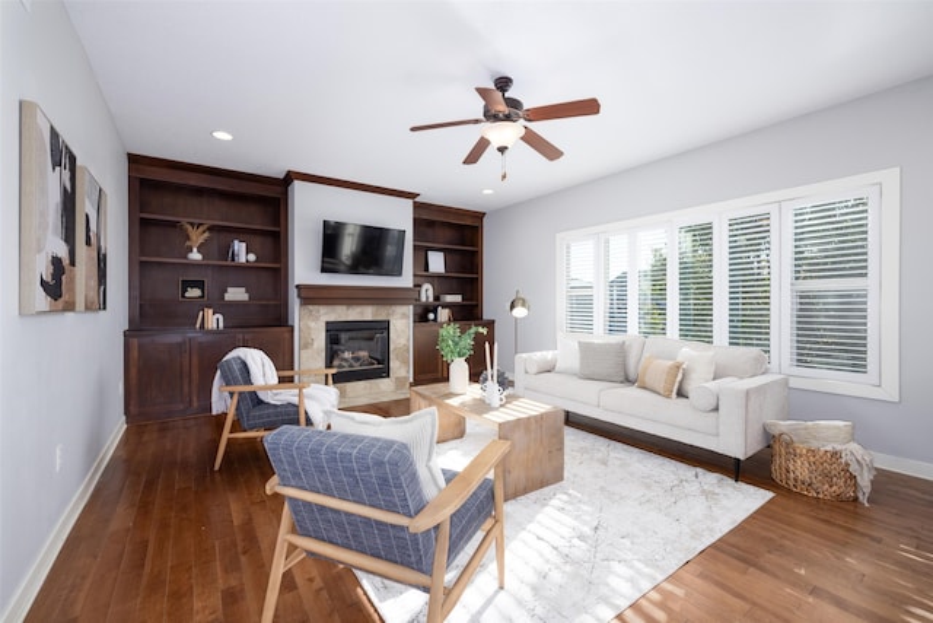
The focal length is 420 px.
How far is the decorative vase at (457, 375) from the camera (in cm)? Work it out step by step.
Endpoints: (459, 357), (459, 394)
True size ≈ 29.3 cm
Size in pixels = 394 − 357 = 37 px
Distance = focal length × true size / size in pixels = 420 × 29.3 / 37 = 332.6 cm
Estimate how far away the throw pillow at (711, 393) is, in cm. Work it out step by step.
Endpoints: (687, 396), (739, 380)
True size ≈ 36.8 cm
Size in pixels = √((739 − 687)² + (396 − 380)²) = 54 px
Distance = focal length × true size / size in pixels = 420 × 36.8 / 54 = 286.2 cm
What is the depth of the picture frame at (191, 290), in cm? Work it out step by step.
Endpoints: (179, 289), (206, 289)
True size ≈ 30.3 cm
Size in pixels = 206 − 179 = 27 px
Distance = focal length × true size / size in pixels = 420 × 30.3 / 27 = 471.3 cm
